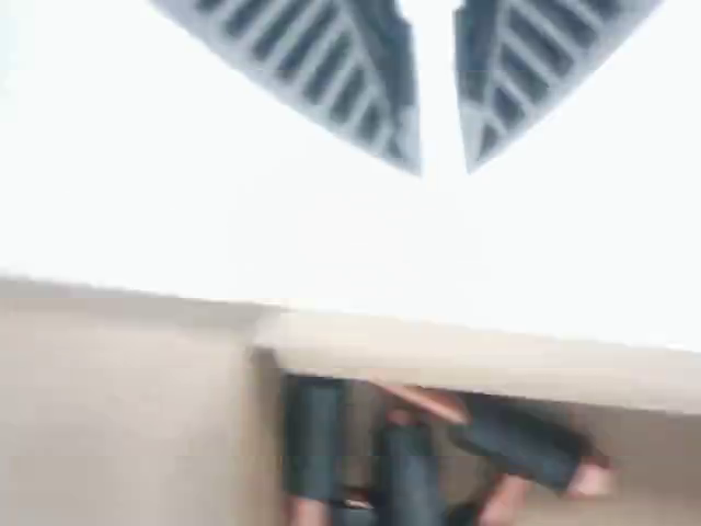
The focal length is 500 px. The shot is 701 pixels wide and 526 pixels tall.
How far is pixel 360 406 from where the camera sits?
0.851ft

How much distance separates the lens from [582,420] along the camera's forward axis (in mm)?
240

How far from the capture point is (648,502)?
22.8 cm

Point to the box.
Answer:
(460, 367)

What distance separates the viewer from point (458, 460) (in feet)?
0.816

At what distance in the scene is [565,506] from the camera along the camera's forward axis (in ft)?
0.773

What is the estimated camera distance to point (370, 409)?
0.847ft

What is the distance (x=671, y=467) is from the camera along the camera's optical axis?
0.229 metres

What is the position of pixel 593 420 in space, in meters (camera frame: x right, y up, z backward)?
(0.119, -0.079, -0.239)

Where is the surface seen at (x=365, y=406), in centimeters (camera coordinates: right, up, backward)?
(1.1, -7.8, -25.9)

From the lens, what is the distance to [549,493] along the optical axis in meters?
0.238
